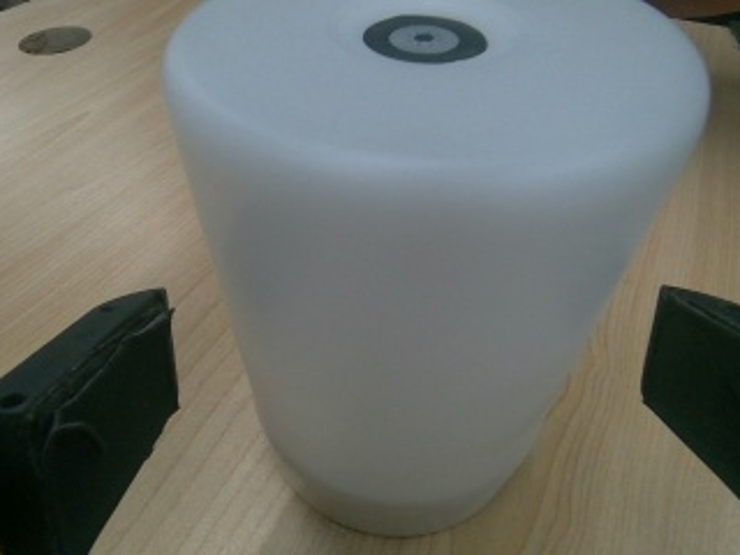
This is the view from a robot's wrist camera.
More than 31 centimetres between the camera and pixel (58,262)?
no

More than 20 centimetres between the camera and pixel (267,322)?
no

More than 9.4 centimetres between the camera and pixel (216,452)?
yes

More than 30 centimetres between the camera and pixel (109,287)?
no

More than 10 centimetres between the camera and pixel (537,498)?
yes

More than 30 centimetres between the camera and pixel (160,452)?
no

